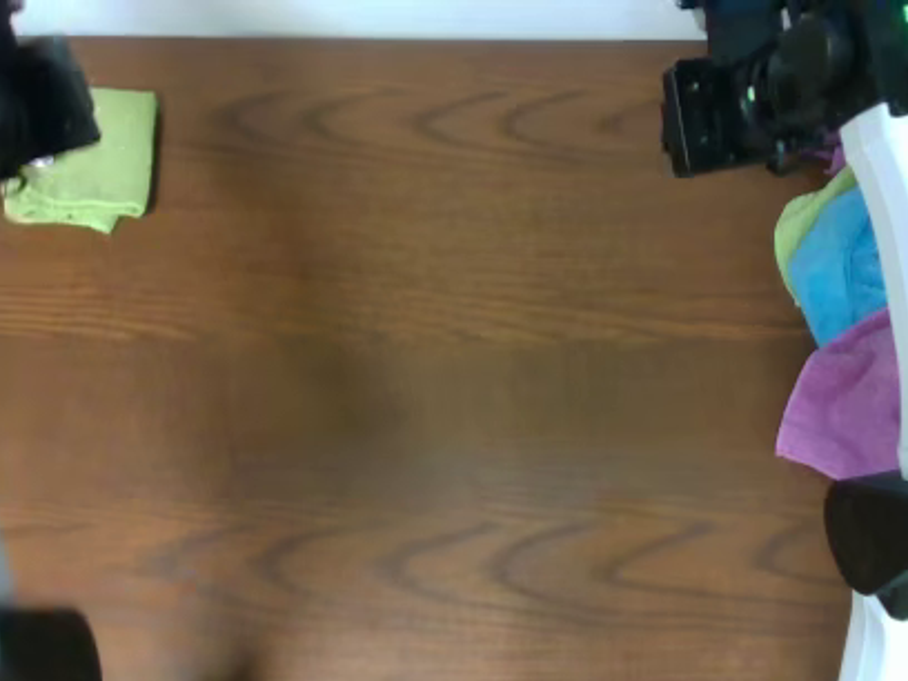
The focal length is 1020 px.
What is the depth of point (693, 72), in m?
0.614
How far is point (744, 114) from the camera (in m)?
0.590
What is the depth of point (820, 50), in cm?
46.6
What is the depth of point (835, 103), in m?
0.491
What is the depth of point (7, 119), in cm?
56.7
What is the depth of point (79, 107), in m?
0.618
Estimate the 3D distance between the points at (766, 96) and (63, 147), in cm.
42.3
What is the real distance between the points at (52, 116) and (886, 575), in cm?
54.5
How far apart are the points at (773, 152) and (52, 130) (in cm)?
44.7
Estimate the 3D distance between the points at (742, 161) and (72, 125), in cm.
41.3
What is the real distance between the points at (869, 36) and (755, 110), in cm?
13.2
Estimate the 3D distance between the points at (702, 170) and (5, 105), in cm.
40.7
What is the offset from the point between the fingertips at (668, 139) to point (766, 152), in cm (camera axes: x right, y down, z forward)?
4.5, 3.1, -8.7
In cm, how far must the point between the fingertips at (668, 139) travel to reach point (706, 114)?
10.3
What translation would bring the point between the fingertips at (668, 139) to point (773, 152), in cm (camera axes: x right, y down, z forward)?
5.0, 3.0, -8.5
